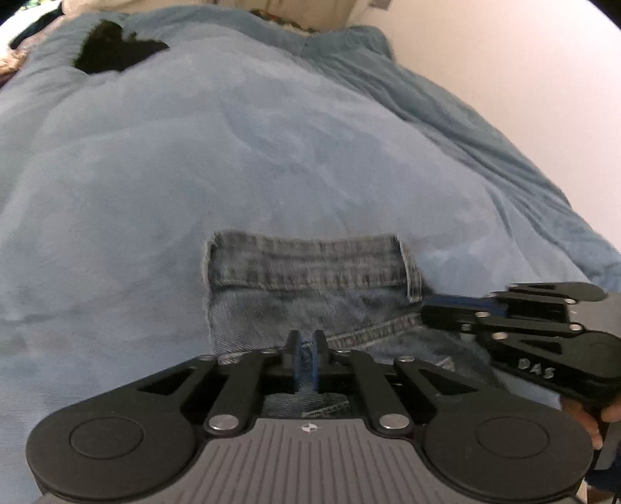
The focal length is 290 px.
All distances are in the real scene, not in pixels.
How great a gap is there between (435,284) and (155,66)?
2.265ft

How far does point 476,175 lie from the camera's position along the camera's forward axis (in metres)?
0.48

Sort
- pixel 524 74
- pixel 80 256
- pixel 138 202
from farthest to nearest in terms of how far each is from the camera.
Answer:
pixel 524 74
pixel 138 202
pixel 80 256

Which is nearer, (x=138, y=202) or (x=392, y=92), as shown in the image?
(x=138, y=202)

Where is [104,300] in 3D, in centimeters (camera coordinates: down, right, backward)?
(1.9, -15.0, -16.5)

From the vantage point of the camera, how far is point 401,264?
212 mm

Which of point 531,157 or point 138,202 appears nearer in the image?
point 138,202

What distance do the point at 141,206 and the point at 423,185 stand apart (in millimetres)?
298

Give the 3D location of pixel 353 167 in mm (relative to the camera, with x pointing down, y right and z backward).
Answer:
(-115, 41, -297)

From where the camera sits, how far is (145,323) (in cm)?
16.6

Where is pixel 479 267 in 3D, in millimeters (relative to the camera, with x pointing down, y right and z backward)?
(-5, 162, -253)

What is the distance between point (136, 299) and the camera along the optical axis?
172 millimetres

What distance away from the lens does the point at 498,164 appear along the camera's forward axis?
66.5 centimetres

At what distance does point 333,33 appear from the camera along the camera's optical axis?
3.356 ft

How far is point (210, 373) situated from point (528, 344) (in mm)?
153

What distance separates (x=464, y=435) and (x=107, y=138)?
16.34 inches

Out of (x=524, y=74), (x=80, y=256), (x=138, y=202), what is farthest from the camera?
(x=524, y=74)

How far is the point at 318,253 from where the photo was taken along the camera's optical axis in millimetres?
212

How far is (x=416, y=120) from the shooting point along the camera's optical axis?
788mm

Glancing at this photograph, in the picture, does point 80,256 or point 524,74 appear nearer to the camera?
point 80,256

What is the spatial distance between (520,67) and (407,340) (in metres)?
1.13

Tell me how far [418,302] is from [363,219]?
0.09 m

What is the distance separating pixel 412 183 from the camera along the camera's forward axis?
30.6 cm
